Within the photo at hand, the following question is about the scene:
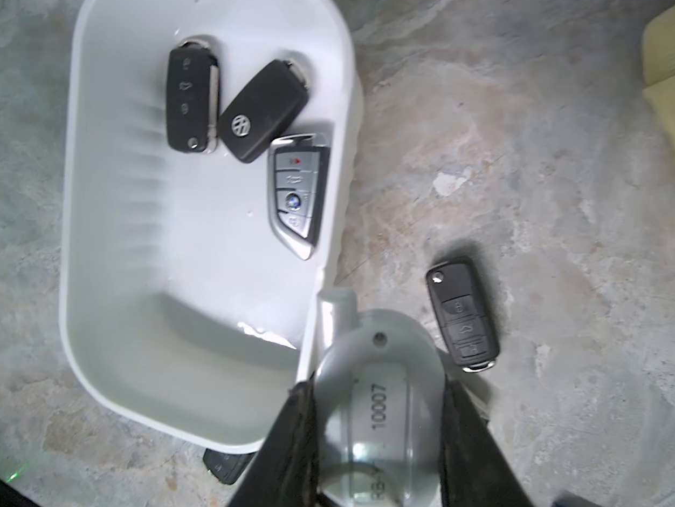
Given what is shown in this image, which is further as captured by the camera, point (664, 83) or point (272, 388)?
point (272, 388)

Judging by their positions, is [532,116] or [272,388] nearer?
[532,116]

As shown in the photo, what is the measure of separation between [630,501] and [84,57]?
40.8 cm

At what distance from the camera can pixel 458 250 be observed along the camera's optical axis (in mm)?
226

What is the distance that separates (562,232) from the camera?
8.22 inches

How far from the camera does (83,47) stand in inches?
8.54

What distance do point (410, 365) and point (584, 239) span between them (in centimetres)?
17.8

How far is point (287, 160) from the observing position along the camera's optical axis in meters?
0.240

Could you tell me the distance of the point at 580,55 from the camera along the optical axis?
0.198 metres

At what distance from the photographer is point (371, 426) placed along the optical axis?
0.283 feet

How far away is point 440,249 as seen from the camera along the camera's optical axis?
0.752 ft

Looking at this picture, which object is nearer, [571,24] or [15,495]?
[571,24]

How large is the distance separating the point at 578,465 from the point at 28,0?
509 millimetres

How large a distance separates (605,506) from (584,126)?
0.218 meters

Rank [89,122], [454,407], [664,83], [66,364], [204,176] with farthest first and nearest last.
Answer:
[66,364] > [204,176] > [89,122] > [664,83] > [454,407]

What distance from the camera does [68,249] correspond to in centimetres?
24.6

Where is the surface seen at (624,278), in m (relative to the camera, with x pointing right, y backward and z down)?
(0.171, -0.202, 0.014)

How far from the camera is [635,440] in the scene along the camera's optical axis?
208 millimetres

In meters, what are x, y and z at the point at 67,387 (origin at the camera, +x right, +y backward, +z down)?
(-0.219, -0.323, 0.102)

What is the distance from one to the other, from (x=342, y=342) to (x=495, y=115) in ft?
0.603

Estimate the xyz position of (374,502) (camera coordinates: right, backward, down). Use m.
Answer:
(0.009, -0.085, 0.053)

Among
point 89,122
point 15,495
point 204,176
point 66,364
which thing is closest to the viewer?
point 89,122

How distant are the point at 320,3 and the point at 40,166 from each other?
0.273m
